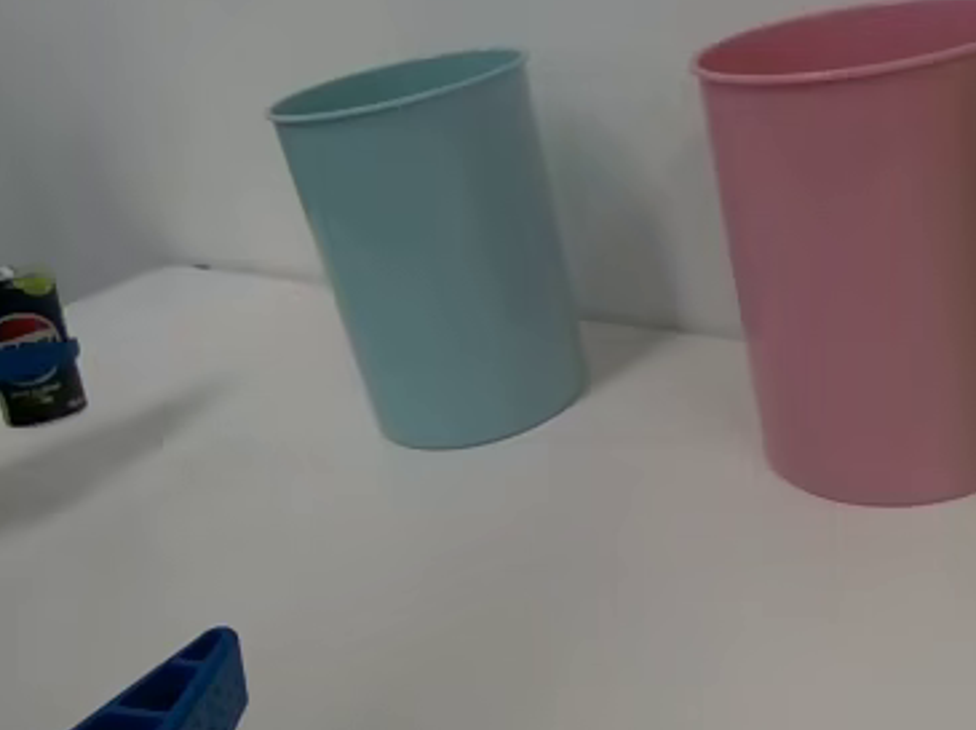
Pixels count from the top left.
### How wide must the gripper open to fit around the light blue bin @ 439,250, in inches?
5.5 in

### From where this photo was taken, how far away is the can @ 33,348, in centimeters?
69.6 cm

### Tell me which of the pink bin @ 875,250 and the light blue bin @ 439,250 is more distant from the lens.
the light blue bin

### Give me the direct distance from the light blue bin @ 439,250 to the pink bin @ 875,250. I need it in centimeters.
25.7 cm

